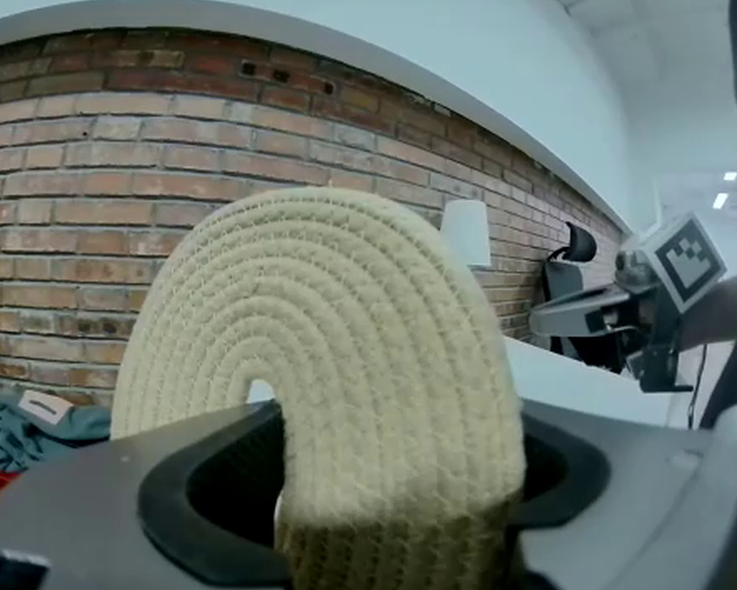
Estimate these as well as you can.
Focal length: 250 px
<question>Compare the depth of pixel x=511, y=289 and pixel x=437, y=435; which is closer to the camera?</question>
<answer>Pixel x=437, y=435.</answer>
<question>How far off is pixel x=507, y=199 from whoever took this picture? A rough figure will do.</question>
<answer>Around 863 mm.</answer>
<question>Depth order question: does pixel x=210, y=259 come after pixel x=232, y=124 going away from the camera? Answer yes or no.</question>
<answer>No.</answer>
